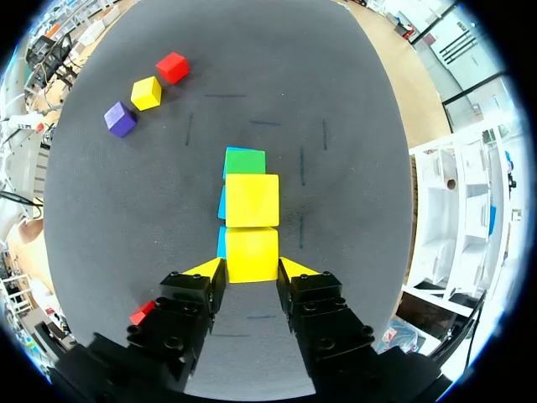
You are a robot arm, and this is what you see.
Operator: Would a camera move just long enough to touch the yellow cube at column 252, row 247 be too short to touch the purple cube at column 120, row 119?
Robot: Yes
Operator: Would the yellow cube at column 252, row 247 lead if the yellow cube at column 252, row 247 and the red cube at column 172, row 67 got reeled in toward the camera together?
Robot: Yes
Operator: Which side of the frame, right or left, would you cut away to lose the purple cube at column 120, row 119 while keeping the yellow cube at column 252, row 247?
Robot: Left
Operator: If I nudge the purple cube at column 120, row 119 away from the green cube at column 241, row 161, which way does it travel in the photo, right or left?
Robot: Left
